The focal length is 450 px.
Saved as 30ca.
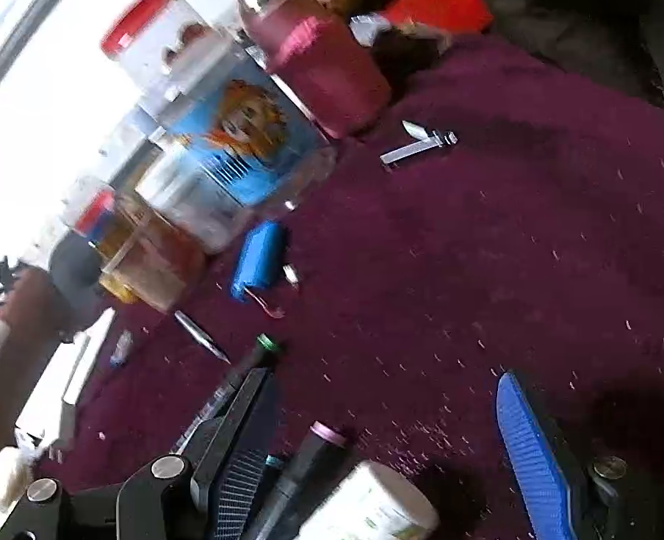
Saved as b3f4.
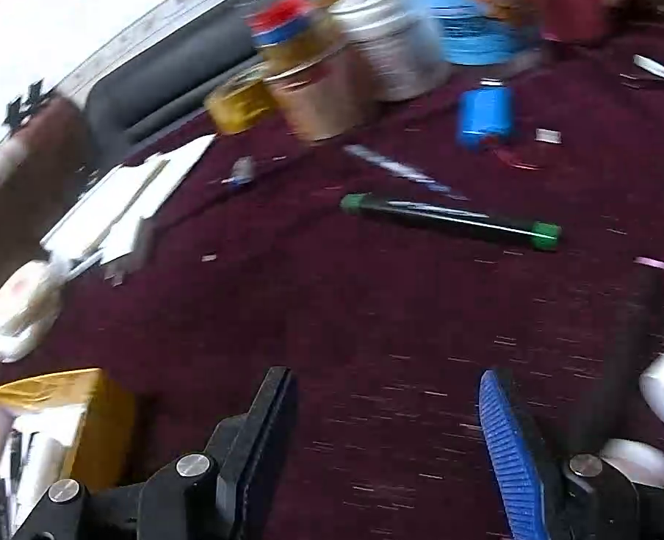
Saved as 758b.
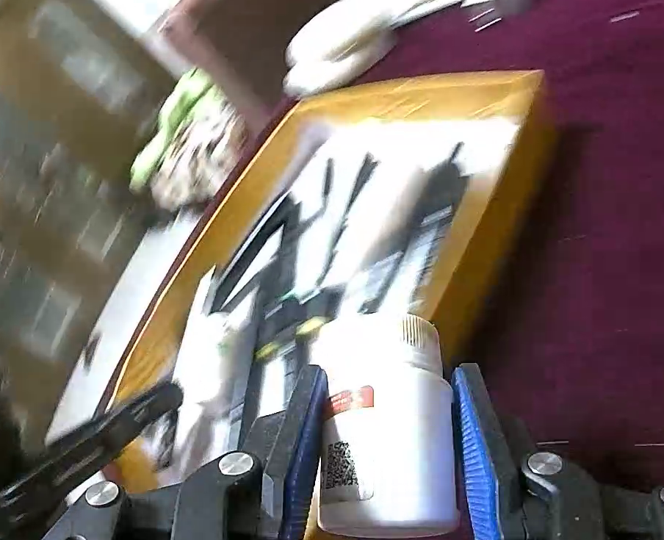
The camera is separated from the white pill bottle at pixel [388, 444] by 9.4 cm.
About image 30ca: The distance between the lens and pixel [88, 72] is 142.7 cm.
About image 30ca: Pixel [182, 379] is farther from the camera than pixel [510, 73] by 7.4 cm.
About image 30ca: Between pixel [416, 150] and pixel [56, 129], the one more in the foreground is pixel [416, 150].
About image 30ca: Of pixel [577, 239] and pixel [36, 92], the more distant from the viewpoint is pixel [36, 92].
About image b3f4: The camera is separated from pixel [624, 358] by 15.4 cm.
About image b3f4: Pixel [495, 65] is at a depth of 34.0 cm.
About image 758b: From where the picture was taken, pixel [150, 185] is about 235.4 cm away.
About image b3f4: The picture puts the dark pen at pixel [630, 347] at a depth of 15.4 cm.
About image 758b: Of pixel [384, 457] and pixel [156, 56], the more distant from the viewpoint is pixel [156, 56].
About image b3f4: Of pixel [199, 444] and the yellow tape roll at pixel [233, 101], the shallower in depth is pixel [199, 444].
